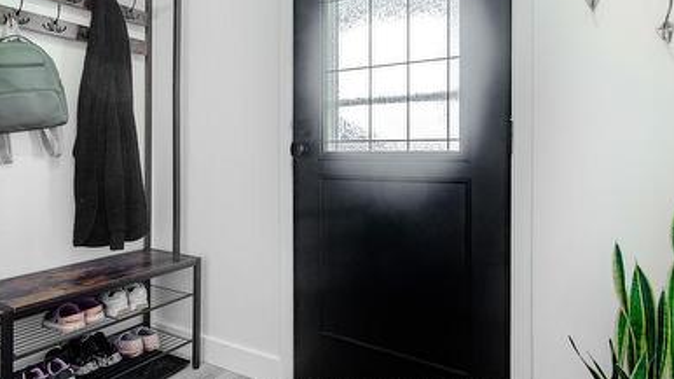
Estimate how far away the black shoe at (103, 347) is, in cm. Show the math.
Edge pixels: (95, 332), (112, 365)
True size across the view: about 17.2 cm
Size in pixels = sqrt((112 - 95)^2 + (365 - 332)^2) = 37 px
Focal length: about 420 px
Depth = focal length * true size / size in pixels = 420 * 17.2 / 37 = 195.2 cm
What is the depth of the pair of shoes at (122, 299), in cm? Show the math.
Edge pixels: (104, 307), (147, 294)
True size across the view: about 20.6 cm
Size in pixels = sqrt((147 - 104)^2 + (307 - 294)^2) = 45 px
Depth = focal length * true size / size in pixels = 420 * 20.6 / 45 = 192.3 cm
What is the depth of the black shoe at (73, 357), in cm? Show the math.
Edge pixels: (50, 357), (88, 338)
True size across the view: about 18.5 cm
Size in pixels = sqrt((88 - 50)^2 + (357 - 338)^2) = 42 px
Depth = focal length * true size / size in pixels = 420 * 18.5 / 42 = 185.0 cm
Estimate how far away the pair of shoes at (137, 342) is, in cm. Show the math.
Edge pixels: (116, 349), (159, 335)
True size across the view: about 22.2 cm
Size in pixels = sqrt((159 - 116)^2 + (349 - 335)^2) = 45 px
Depth = focal length * true size / size in pixels = 420 * 22.2 / 45 = 207.2 cm
